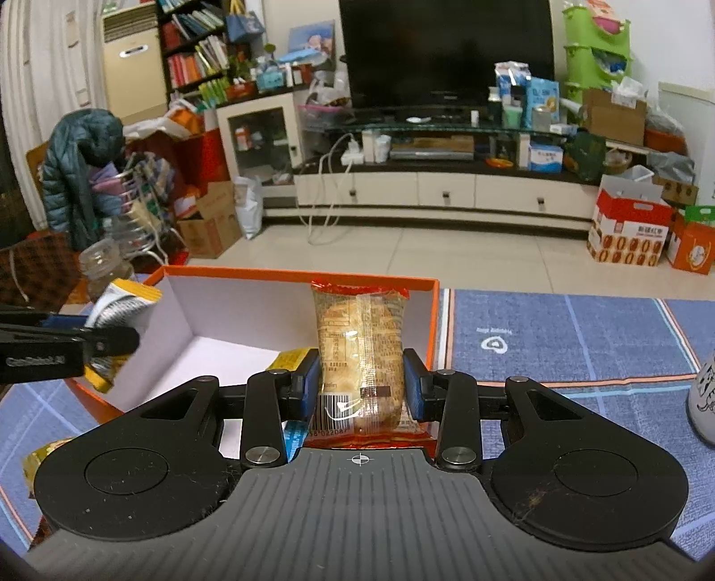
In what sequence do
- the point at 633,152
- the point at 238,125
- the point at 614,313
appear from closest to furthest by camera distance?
the point at 614,313 < the point at 633,152 < the point at 238,125

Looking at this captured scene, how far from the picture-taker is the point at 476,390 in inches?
3.21

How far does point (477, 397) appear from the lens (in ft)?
0.254

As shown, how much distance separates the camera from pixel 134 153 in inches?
47.19

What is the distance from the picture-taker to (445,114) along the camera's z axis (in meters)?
1.390

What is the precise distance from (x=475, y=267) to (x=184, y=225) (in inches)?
50.61

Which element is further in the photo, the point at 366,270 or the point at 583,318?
the point at 366,270

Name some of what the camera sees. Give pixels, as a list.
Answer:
- clear biscuit wrapper [359,353]

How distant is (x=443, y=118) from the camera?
1.364 metres

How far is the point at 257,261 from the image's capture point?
4.581 feet

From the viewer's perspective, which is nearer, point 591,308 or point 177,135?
point 591,308

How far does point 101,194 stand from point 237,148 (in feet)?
2.665

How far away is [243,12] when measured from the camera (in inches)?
56.55

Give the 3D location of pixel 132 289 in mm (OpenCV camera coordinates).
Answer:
(-161, 7, 190)

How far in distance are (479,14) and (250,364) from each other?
5.416 ft

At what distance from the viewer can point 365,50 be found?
4.513 feet

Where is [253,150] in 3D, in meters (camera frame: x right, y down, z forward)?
(-0.612, -0.708, 1.668)

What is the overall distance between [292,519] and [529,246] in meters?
1.432
